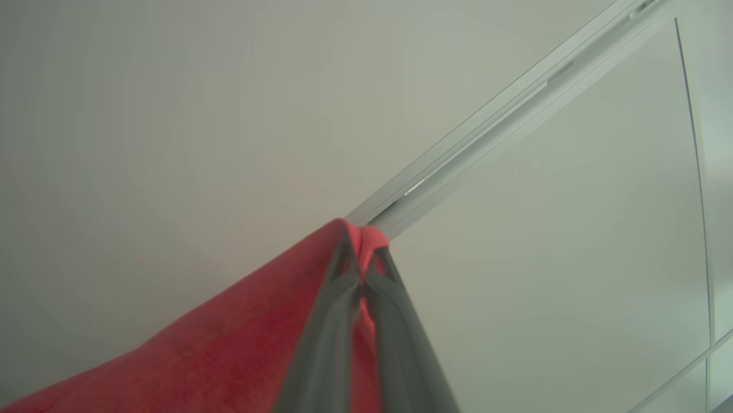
Query: What's the depth of the point at (670,158) in this frame? Use a full sentence.
Result: The distance from the camera to the point at (670,158) comes out to 42.3cm.
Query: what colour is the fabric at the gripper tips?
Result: Red
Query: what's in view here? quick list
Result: A piece of cloth held in grey gripper fingers, a plain pale wall, a long rail and pale panels with thin seams.
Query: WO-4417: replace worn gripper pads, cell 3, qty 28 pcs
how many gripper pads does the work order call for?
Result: 28 pcs
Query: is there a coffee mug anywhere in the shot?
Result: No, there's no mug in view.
Query: What distance is the point at (299,173) from the camera at? Use a full sentence.
Result: The camera sees the point at (299,173) at a depth of 30.9cm.
Query: From this vantage point, how far off is the point at (630,319)? Use a full sentence.
Result: Judging by eye, the point at (630,319) is 53.8cm from the camera.
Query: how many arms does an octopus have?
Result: An octopus has eight arms.
Query: please estimate depth for the ceiling rail located at (515,108)
Use a full sentence.
Result: The image puts the ceiling rail located at (515,108) at a depth of 33.1cm.
